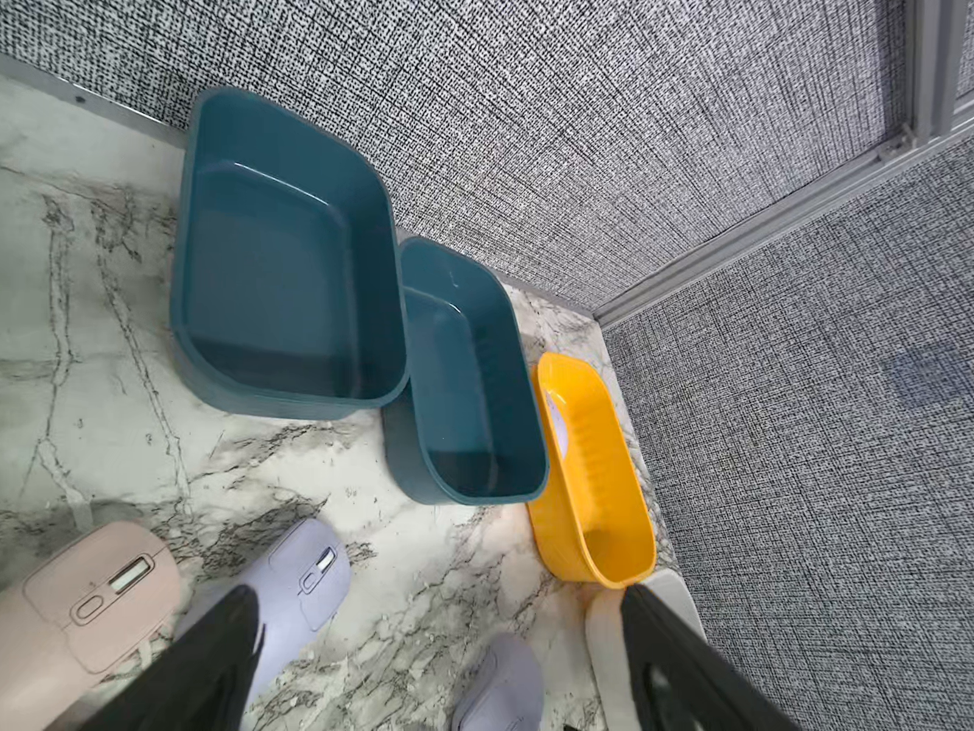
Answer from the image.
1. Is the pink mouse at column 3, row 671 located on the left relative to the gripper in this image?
Yes
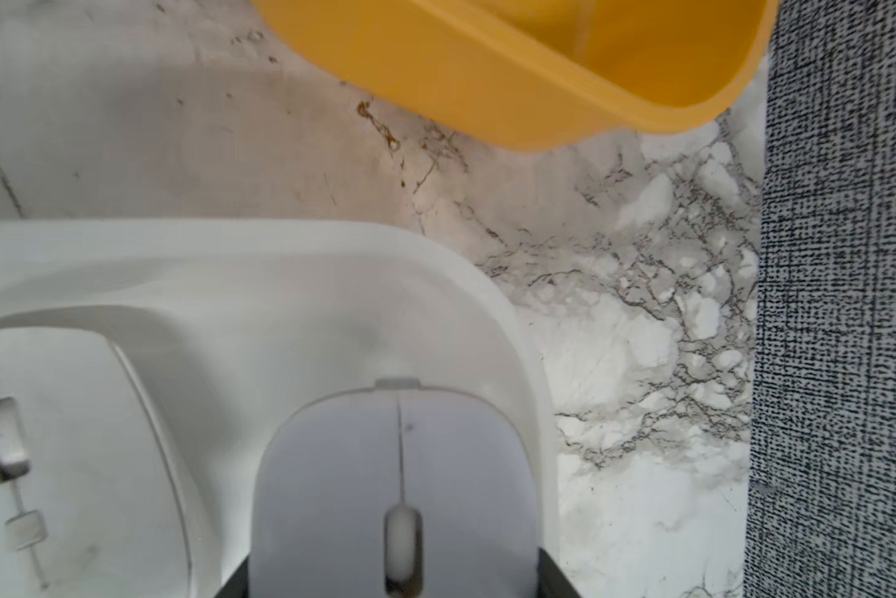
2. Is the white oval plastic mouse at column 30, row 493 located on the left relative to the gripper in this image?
Yes
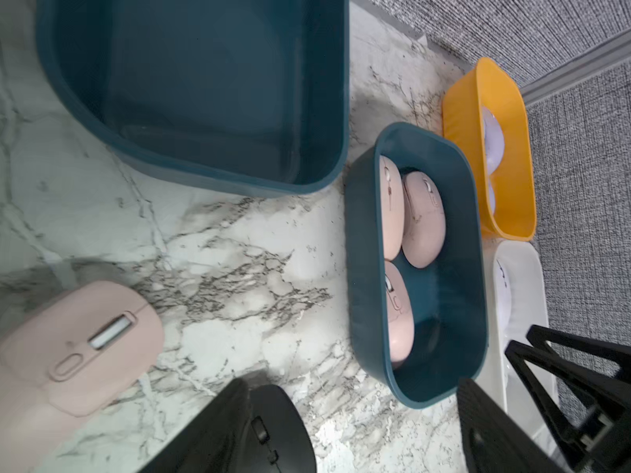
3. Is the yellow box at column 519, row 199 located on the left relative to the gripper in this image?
No
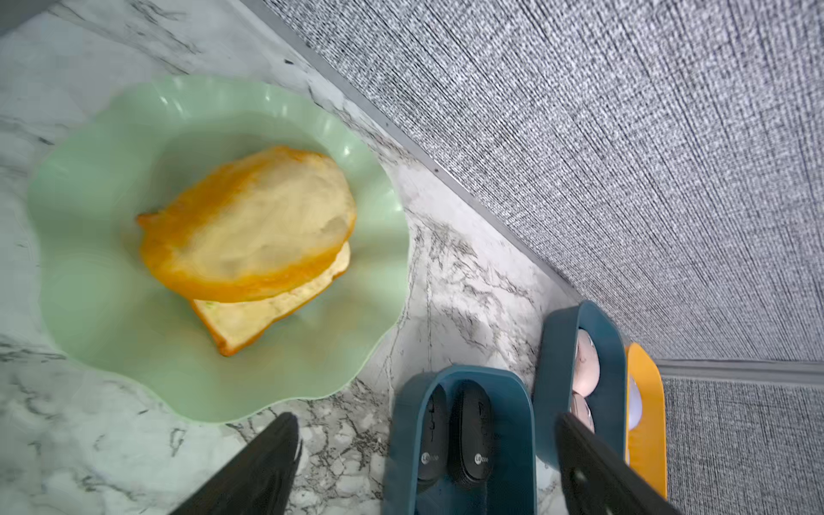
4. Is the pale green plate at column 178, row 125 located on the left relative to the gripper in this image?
Yes
